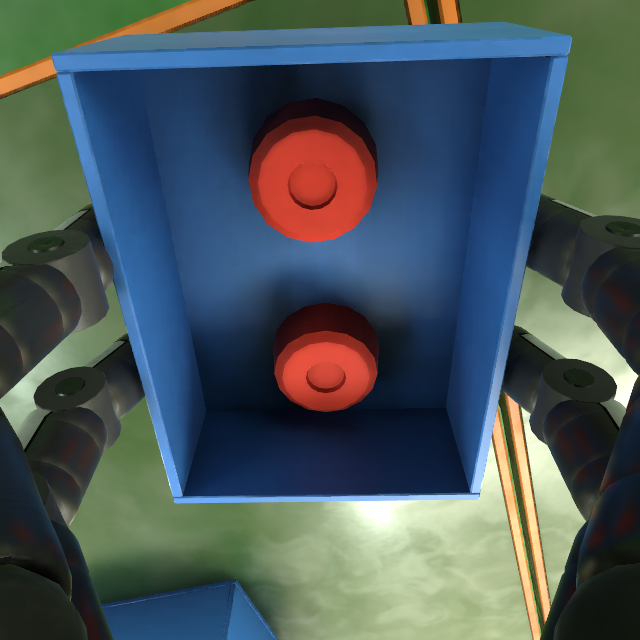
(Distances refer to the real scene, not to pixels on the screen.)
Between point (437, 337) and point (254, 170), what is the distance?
0.080 m

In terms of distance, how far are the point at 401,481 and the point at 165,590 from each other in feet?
0.847

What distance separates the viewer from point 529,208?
105 mm

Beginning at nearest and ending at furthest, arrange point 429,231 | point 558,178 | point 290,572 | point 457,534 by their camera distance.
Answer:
point 429,231 < point 558,178 < point 457,534 < point 290,572

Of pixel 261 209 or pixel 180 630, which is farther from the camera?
pixel 180 630

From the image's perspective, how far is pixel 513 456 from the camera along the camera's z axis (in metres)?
0.284

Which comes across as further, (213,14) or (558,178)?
(558,178)

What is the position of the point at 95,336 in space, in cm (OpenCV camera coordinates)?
(-10.0, 0.7, 23.2)

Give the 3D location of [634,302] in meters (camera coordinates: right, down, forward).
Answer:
(0.051, -0.003, 0.085)

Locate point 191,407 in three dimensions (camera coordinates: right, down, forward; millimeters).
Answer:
(-41, 28, 165)

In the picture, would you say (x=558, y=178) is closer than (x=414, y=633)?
Yes

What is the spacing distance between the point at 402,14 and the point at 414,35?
8.0 cm

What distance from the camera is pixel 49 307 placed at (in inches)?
3.64

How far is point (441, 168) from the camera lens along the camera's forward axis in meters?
0.138

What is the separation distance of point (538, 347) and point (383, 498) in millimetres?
62

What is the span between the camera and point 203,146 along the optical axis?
136 millimetres

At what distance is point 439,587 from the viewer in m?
0.339

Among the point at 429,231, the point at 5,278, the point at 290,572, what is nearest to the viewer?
the point at 5,278

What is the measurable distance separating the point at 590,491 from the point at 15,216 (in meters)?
0.210

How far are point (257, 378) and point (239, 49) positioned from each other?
0.359 feet

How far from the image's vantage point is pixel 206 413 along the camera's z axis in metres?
0.184

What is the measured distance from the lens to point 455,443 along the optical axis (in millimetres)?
169

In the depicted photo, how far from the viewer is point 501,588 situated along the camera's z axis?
34.0 cm
